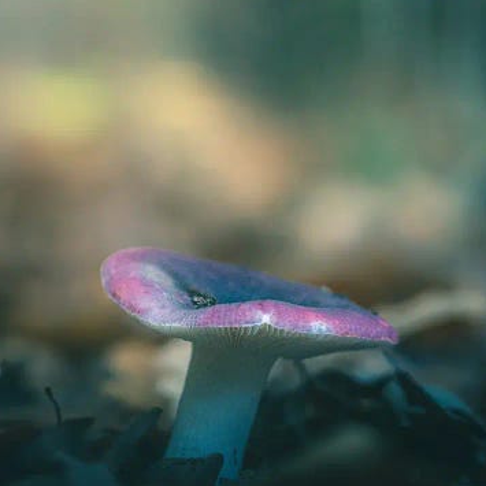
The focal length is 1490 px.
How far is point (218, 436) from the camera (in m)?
0.31
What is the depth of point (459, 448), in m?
0.33
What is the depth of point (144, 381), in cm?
37.8
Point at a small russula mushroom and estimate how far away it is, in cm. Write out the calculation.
Position in the image: (230, 336)
Endpoints: (107, 292), (392, 344)
Size in pixels = √((392 − 107)² + (344 − 292)²) = 290 px
True size ≈ 6.0 cm
Distance from the camera = focal length × true size / size in pixels = 1490 × 6.0 / 290 = 30.8 cm
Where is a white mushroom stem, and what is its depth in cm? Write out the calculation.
Position in the image: (219, 401)
Endpoints: (201, 457), (238, 342)
Size in pixels = √((238 − 201)² + (457 − 342)²) = 121 px
True size ≈ 2.5 cm
Distance from the camera = focal length × true size / size in pixels = 1490 × 2.5 / 121 = 30.8 cm
